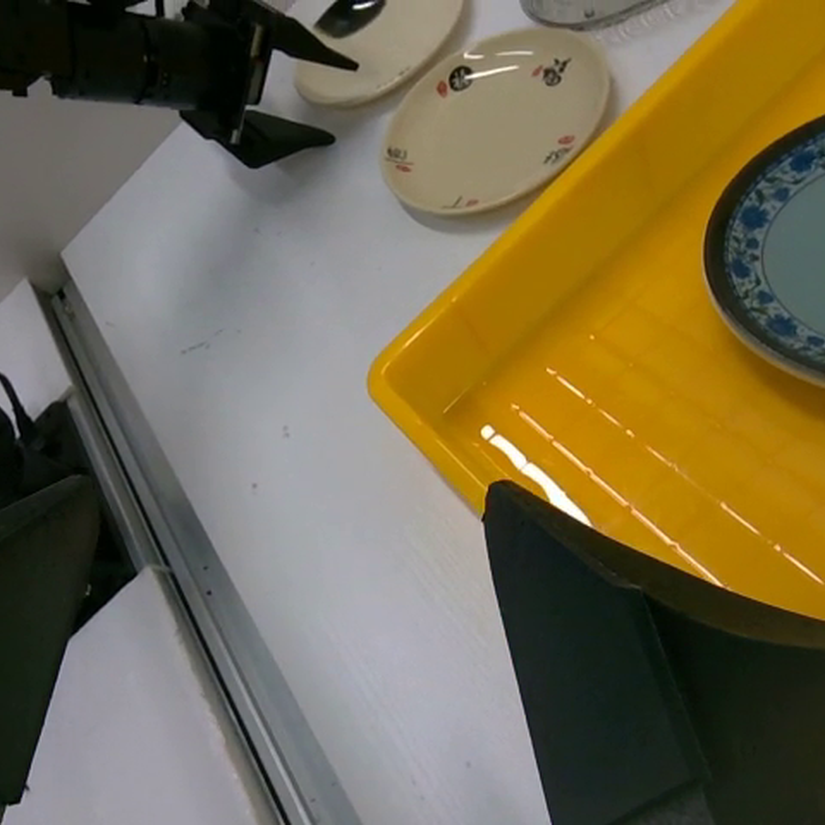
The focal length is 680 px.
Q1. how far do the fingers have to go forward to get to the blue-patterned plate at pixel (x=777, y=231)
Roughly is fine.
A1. 18 cm.

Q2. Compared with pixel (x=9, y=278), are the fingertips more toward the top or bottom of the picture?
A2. Bottom.

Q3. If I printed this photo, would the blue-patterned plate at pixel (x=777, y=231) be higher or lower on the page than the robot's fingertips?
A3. Higher.

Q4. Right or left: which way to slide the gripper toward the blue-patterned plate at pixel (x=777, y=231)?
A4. Right.

